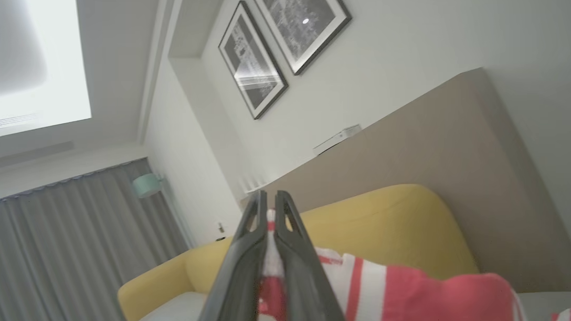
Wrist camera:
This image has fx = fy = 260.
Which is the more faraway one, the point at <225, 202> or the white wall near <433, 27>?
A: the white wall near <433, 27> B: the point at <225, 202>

B

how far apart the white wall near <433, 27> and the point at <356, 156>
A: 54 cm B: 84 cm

A

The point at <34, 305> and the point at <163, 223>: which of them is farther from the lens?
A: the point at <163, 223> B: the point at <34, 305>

A

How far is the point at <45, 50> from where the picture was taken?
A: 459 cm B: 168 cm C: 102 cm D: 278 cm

B

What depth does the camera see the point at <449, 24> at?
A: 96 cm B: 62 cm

A

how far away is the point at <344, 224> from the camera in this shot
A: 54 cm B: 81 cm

B

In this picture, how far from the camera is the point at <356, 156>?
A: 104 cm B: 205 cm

A

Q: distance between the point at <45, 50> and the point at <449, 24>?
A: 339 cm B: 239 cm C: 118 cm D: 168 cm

B

